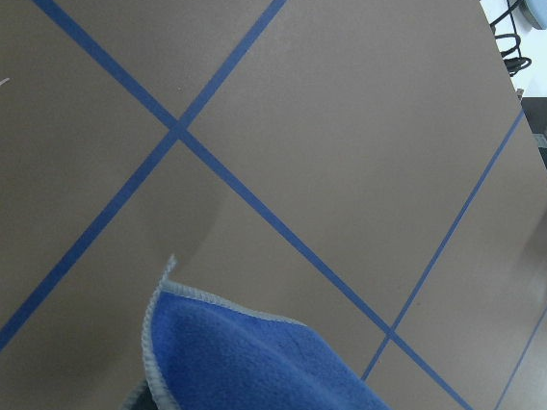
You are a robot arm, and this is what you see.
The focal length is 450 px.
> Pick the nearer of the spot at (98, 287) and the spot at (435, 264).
spot at (98, 287)
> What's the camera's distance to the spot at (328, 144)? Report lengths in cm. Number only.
46.6
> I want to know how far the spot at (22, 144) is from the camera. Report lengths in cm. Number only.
30.4
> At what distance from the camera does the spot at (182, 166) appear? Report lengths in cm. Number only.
37.5
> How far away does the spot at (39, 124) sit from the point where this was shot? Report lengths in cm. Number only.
30.8
